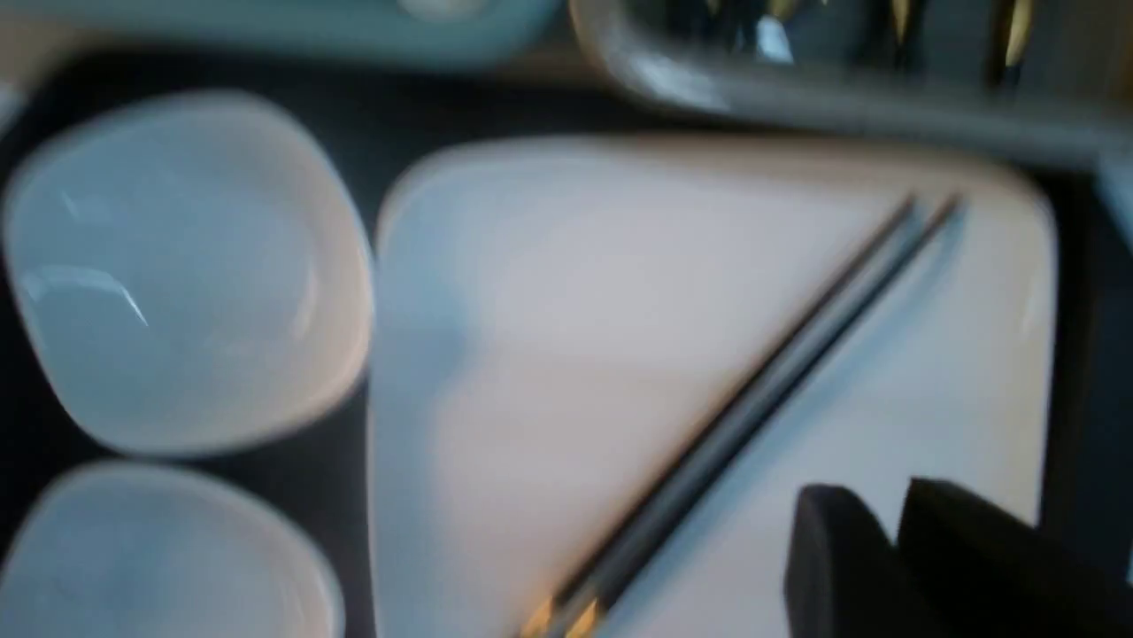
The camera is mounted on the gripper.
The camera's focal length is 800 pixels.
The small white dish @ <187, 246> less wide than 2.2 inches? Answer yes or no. no
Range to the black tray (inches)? 11.6 inches
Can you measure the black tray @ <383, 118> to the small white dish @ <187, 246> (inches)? 3.6 inches
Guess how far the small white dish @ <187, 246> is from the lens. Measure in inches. 12.0 inches
